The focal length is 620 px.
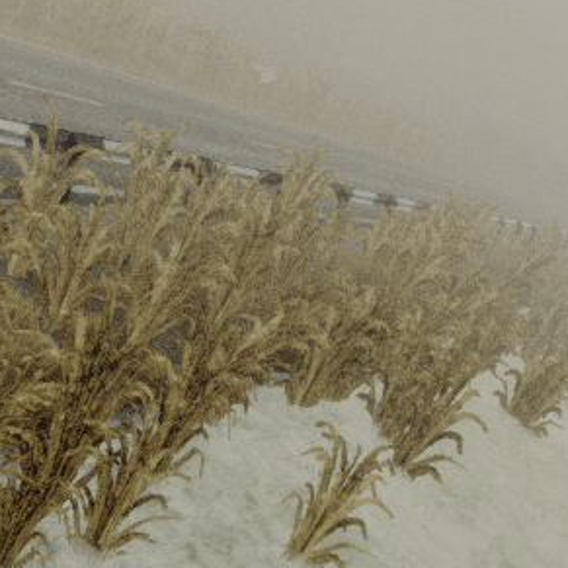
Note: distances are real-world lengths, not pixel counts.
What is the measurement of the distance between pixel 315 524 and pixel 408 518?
6.74 ft

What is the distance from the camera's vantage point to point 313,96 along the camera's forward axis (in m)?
26.7

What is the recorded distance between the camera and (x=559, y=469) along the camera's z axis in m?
9.24

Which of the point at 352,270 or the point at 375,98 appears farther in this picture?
the point at 375,98

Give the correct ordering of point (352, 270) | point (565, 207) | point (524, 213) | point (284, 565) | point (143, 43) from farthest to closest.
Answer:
point (565, 207), point (524, 213), point (143, 43), point (352, 270), point (284, 565)

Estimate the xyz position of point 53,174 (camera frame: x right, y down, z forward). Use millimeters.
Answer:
(-2081, -1012, 6479)

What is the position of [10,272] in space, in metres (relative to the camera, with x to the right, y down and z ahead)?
(-2.61, -0.10, 6.84)

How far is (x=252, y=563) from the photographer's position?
17.5 feet

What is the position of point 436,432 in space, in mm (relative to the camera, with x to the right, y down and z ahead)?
(1683, 1623, 6576)

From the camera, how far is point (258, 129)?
725 inches

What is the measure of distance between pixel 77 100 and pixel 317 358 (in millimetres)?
8098

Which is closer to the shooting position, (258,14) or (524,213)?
(524,213)

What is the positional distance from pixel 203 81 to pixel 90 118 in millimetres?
12321

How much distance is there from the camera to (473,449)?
862cm

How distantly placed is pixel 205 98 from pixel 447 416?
15.4 meters

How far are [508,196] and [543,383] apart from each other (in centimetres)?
3144

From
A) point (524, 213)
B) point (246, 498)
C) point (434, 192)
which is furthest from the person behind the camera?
point (524, 213)

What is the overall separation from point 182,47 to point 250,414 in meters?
17.7

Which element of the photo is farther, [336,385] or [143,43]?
[143,43]

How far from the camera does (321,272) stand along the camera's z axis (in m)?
9.49

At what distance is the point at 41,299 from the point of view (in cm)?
667
